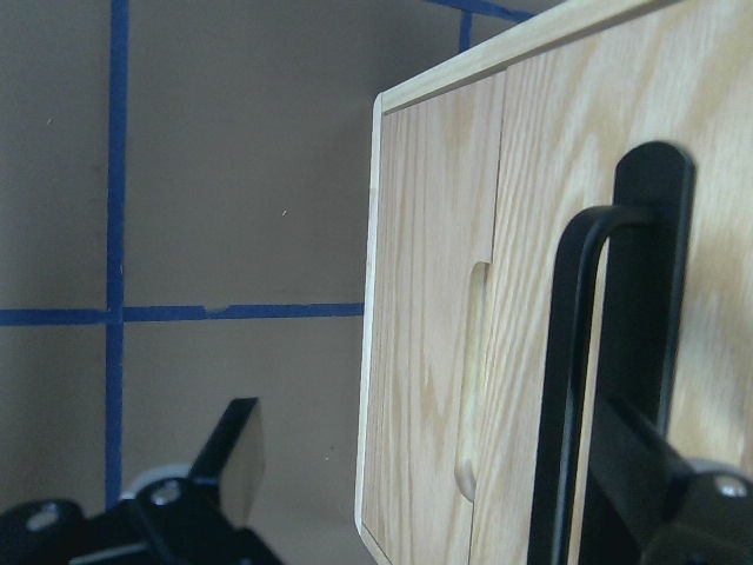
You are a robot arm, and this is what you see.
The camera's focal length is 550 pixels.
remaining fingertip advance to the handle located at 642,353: 0.015 m.
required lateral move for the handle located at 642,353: Right.
